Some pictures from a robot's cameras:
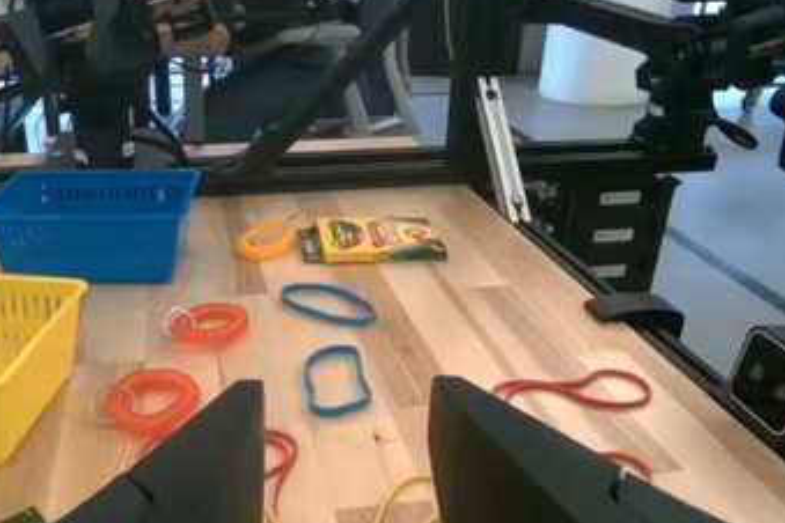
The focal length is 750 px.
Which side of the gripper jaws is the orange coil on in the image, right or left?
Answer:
left
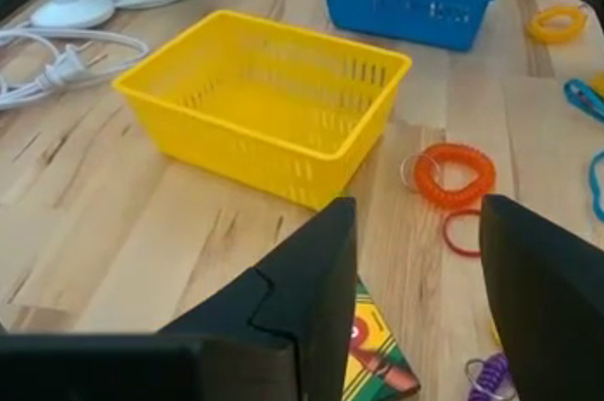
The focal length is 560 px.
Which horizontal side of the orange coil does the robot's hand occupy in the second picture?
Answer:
left
